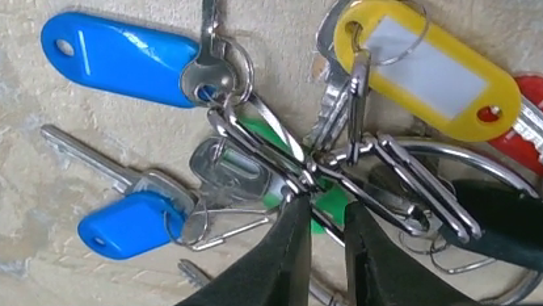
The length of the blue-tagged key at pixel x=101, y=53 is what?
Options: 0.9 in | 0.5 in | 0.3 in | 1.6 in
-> 1.6 in
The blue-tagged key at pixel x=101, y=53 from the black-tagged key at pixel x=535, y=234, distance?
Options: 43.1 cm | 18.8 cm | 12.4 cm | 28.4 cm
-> 12.4 cm
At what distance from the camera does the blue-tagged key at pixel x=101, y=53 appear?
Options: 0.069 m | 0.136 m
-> 0.136 m
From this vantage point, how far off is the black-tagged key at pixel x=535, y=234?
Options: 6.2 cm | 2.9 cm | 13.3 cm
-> 13.3 cm
